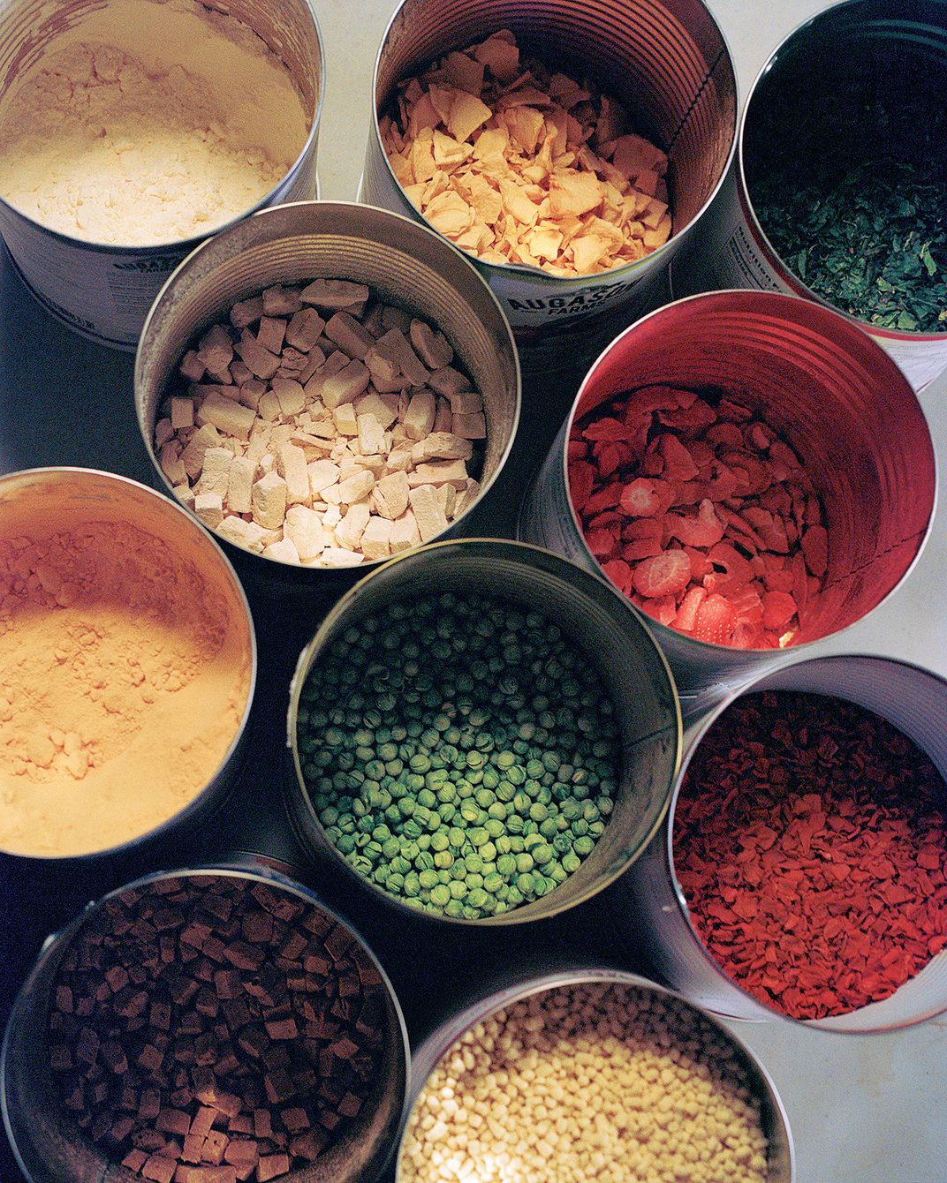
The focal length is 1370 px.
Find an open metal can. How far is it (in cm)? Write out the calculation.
Location: (803, 411)
Endpoints: (622, 334), (916, 557)
Apparent size = √((916 - 622)² + (557 - 334)²) = 369 px
Physical size ≈ 16.1 cm
Distance = focal length · physical size / apparent size = 1370 · 16.1 / 369 = 59.8 cm
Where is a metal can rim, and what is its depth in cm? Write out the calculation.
Location: (320, 644)
Endpoints: (299, 661), (664, 817)
Apparent size = √((664 - 299)² + (817 - 661)²) = 397 px
Physical size ≈ 15.3 cm
Distance = focal length · physical size / apparent size = 1370 · 15.3 / 397 = 52.8 cm
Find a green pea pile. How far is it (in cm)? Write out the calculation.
Location: (458, 754)
Endpoints: (342, 636), (574, 870)
Apparent size = √((574 - 342)² + (870 - 636)²) = 330 px
Physical size ≈ 14.1 cm
Distance = focal length · physical size / apparent size = 1370 · 14.1 / 330 = 58.5 cm
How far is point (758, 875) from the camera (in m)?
0.593
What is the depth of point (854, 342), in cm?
57.5
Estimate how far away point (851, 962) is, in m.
0.591
